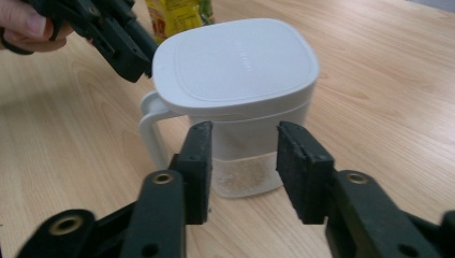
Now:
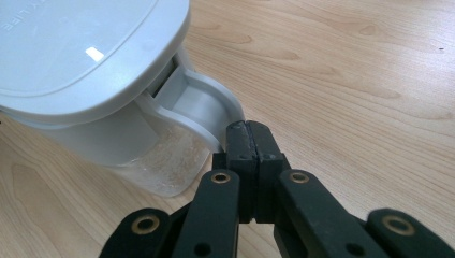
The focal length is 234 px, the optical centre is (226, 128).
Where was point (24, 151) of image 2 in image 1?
[132, 122]
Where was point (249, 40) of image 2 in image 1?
[325, 76]
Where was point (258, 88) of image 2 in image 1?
[332, 114]
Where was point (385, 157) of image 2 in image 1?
[442, 187]
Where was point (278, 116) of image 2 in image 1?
[349, 138]
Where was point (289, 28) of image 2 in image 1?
[359, 74]
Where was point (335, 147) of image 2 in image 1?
[397, 171]
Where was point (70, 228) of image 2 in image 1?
hidden
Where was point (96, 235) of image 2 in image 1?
hidden
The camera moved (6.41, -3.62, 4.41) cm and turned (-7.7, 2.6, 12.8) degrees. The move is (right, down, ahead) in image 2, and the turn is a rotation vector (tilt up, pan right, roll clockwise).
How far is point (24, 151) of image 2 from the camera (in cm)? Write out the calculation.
Match in image 1: (132, 122)
Lens distortion: small
Corrected for the turn = (132, 122) rotated by (7.7, -2.6, -12.8) degrees = (116, 113)
Shift in x = 116 - 24 = 92 px
Pixels from centre = 116 - 226 = -110 px
Depth = (focal length * move right - pixels from centre * move ahead) / shift = (234 * 6.41 - (-110) * 4.41) / 92 = (1499.94 - (-485.1)) / 92 = 1985.04 / 92 = 21.6 cm
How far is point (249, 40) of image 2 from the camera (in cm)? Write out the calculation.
Match in image 1: (325, 76)
Lens distortion: small
Corrected for the turn = (325, 76) rotated by (7.7, -2.6, -12.8) degrees = (299, 23)
Shift in x = 299 - 249 = 50 px
Pixels from centre = 299 - 226 = 73 px
Depth = (focal length * move right - pixels from centre * move ahead) / shift = (234 * 6.41 - 73 * 4.41) / 50 = (1499.94 - 321.93) / 50 = 1178.01 / 50 = 23.6 cm
